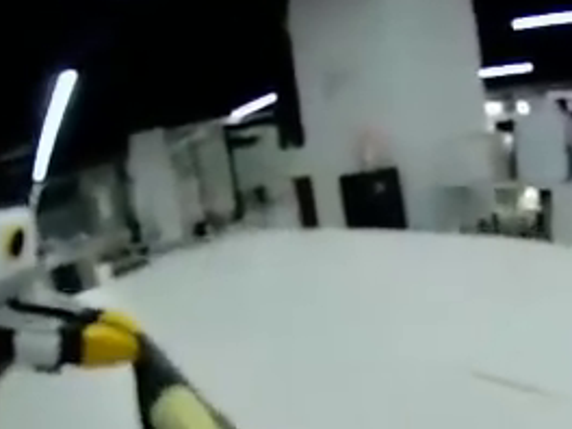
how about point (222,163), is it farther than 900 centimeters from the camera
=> No
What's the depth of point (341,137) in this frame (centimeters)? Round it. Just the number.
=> 327
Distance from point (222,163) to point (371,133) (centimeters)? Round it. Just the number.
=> 365
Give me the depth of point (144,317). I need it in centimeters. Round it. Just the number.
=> 106
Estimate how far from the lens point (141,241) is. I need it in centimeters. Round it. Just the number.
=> 576
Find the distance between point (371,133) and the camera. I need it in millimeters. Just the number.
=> 3005
